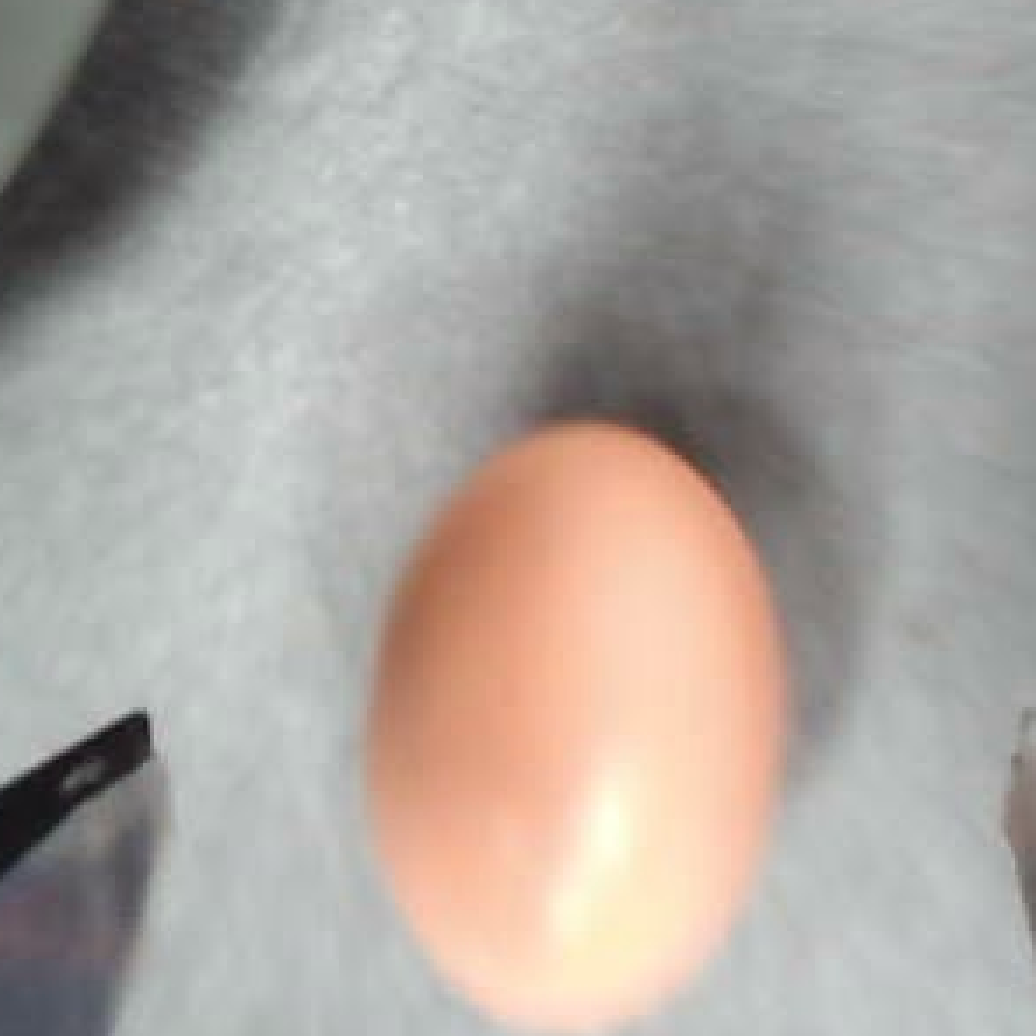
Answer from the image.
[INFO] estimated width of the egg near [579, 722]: 4.3 centimeters
